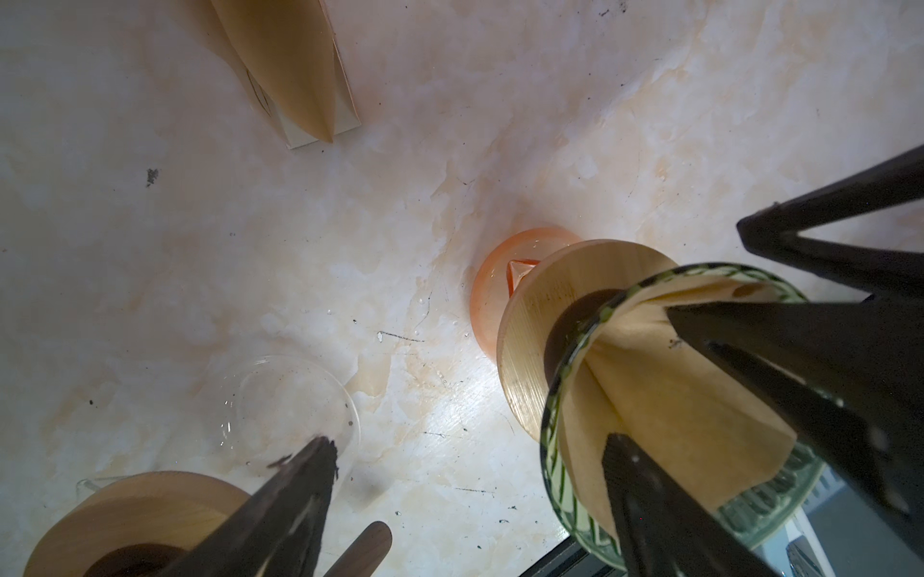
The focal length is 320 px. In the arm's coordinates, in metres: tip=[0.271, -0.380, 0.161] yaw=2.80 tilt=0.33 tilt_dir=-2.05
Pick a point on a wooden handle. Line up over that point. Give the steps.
Wooden handle: pixel (365, 545)
Going straight down, the gripper lands at: (453, 317)
Offset right in the image: about -0.061 m
Offset up in the image: about -0.131 m
Image right, in the arm's axes = (cos(yaw), sin(yaw)) = (cos(2.80), sin(2.80)) = (-0.942, 0.335)
Image up, in the arm's axes = (-sin(yaw), cos(yaw)) = (-0.335, -0.942)
Move = offset right * image right + offset up * image up = -0.061 * (-0.942, 0.335) + (-0.131) * (-0.335, -0.942) = (0.101, 0.103) m
Goal = tip + move = (0.271, -0.380) + (0.101, 0.103) = (0.372, -0.277) m
Length of the move = sqrt(0.101^2 + 0.103^2) = 0.144 m
Lined up before moving (within 0.02 m)? 0.144 >= 0.02, so no
